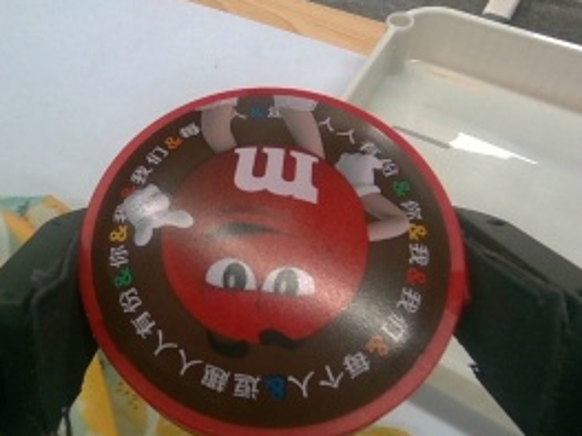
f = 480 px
Say the depth of the tin at 273,264.
That's 0.082 metres.

Tell me: the tray at 558,133 or point 67,268, which is nearer the camera?
It's point 67,268.

Can you tell how far point 319,45 is from the camera?
Estimated at 0.344 metres.

How far is point 3,100 from me, looking through this camera?
I'd estimate 0.317 metres.

Depth to point 211,74, please.
That's 0.330 metres.

Estimate the distance from the camera to point 91,153.
Maybe 0.295 metres.

